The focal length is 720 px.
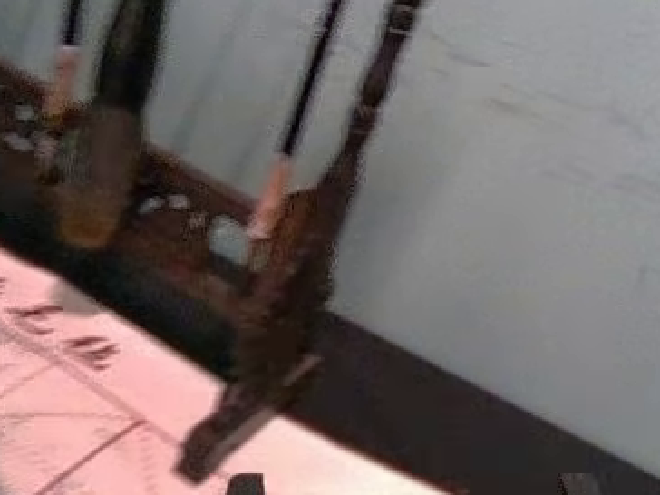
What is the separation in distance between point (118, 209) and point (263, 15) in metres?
0.169

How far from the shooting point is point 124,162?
316 millimetres

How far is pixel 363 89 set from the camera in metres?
0.275

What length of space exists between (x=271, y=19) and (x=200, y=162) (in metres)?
0.105

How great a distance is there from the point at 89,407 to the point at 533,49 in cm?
28.4

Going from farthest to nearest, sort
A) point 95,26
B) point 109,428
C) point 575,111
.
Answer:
point 95,26
point 575,111
point 109,428

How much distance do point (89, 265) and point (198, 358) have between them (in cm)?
9.4

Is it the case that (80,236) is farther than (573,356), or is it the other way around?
(573,356)

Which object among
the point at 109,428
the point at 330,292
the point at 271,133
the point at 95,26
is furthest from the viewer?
the point at 95,26

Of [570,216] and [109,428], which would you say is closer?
[109,428]

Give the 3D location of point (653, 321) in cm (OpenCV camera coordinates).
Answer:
(18.2, 4.2, 38.8)

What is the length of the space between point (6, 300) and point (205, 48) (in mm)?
192

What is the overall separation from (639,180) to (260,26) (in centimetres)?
23.6

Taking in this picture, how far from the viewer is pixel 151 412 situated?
1.092ft

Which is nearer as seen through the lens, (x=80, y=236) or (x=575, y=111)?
(x=80, y=236)

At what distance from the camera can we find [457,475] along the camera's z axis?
35.7 centimetres

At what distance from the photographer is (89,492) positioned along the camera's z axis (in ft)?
0.928

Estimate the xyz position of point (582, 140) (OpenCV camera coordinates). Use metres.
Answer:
(0.137, -0.058, 0.379)

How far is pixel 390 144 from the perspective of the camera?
0.422 meters

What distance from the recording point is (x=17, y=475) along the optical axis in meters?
0.280

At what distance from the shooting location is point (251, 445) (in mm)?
334

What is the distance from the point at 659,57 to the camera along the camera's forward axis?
354 millimetres

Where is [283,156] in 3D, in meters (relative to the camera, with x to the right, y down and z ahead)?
(-0.018, -0.036, 0.289)
